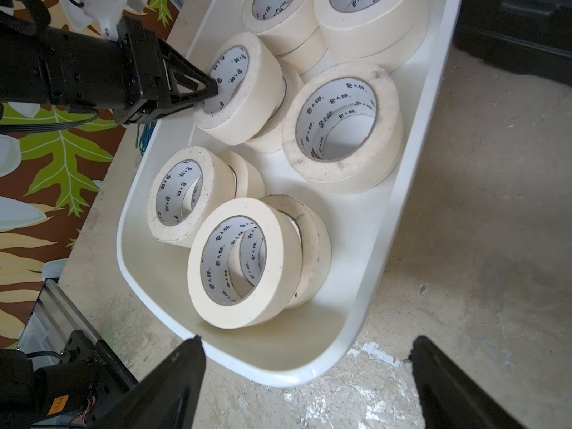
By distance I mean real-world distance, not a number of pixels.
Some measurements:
How far does the spot at [48, 111] sit from the spot at [378, 154]?

About 672 mm.

Depth reading at the spot at [48, 111]?

About 531 mm.

Compute the depth difference, the spot at [262, 132] minus the spot at [128, 99].

About 66 mm.

